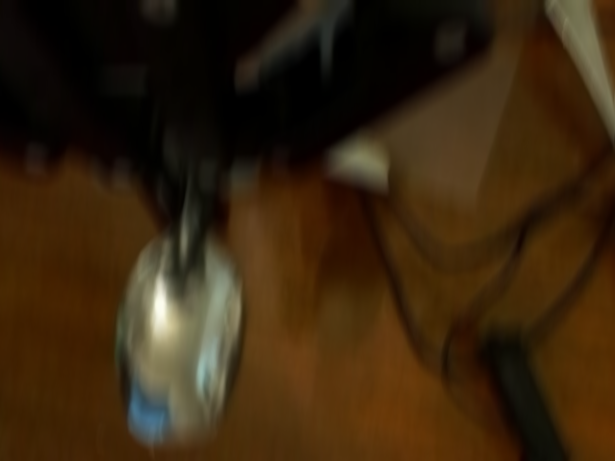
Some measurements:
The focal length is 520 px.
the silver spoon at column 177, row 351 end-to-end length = 67 mm
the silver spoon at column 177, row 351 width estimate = 37 mm
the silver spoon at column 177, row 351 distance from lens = 152 mm
